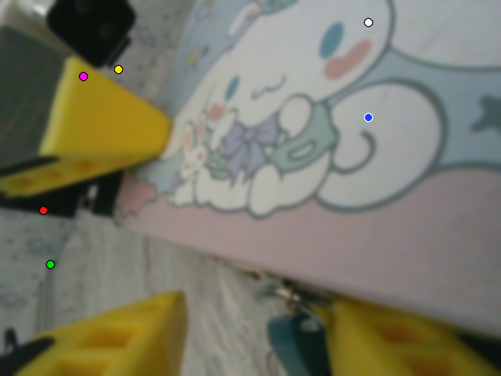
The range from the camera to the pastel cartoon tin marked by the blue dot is 4.2 centimetres.
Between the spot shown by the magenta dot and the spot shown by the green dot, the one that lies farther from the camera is the spot shown by the green dot.
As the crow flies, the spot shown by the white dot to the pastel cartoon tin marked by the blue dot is 1.8 centimetres.
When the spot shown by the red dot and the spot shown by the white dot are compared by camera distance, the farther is the spot shown by the red dot.
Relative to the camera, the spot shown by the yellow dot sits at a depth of 59.0 centimetres.
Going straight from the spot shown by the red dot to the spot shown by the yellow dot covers 52.4 centimetres.
